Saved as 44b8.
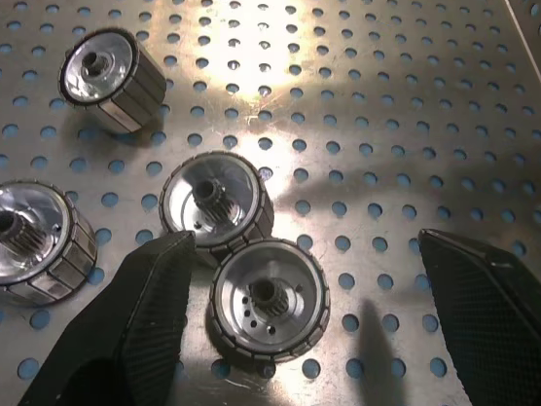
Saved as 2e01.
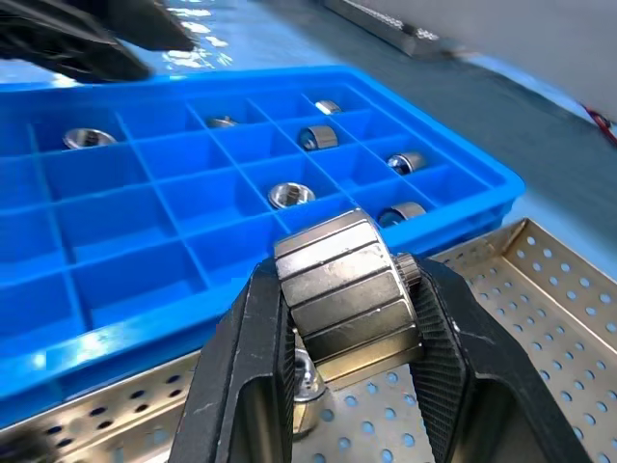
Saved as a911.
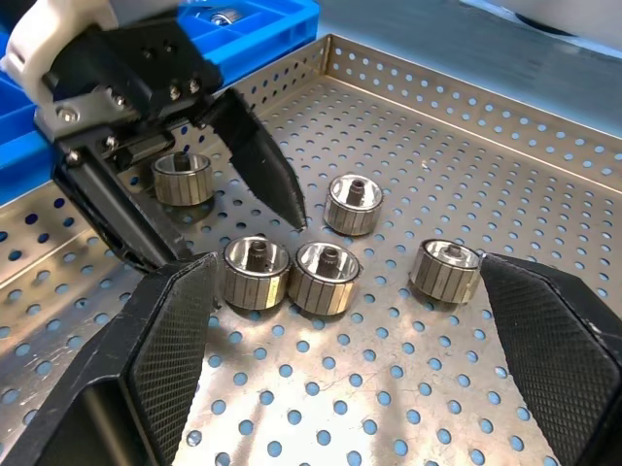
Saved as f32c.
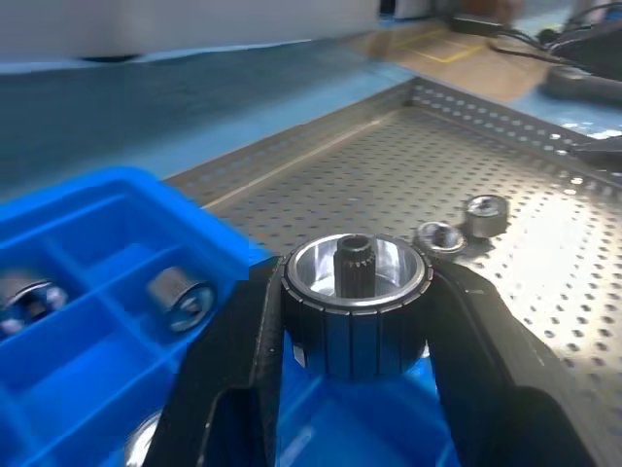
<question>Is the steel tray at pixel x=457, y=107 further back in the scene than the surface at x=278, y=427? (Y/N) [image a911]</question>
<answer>Y</answer>
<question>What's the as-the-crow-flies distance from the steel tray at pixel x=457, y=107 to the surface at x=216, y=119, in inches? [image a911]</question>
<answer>9.6 inches</answer>
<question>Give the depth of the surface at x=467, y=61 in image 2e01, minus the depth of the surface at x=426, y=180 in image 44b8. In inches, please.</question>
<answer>21.1 inches</answer>
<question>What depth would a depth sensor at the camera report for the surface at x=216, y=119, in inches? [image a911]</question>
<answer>7.4 inches</answer>
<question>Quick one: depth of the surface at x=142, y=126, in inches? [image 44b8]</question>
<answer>6.3 inches</answer>
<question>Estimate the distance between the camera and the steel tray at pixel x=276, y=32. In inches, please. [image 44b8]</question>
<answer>7.6 inches</answer>
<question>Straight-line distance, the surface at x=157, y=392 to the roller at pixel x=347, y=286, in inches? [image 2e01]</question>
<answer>4.9 inches</answer>
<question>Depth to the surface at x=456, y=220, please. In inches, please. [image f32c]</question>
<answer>13.2 inches</answer>
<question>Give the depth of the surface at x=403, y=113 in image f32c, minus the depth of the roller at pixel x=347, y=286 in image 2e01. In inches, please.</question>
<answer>17.2 inches</answer>
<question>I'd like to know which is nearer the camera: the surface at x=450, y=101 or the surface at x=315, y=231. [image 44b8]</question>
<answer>the surface at x=315, y=231</answer>
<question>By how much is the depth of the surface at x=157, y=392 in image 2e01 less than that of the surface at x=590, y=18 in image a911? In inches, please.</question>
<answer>13.2 inches</answer>
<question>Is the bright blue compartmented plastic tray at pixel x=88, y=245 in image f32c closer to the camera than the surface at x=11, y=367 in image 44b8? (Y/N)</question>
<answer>N</answer>
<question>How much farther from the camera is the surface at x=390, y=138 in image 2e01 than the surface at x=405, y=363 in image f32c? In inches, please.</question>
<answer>9.7 inches</answer>
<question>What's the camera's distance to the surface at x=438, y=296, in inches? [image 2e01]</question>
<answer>3.0 inches</answer>
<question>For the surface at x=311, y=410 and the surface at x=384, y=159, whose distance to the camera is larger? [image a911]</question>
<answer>the surface at x=384, y=159</answer>
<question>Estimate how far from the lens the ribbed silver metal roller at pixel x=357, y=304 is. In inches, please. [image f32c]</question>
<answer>3.1 inches</answer>
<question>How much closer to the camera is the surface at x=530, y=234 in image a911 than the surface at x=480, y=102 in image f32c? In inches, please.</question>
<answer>8.6 inches</answer>
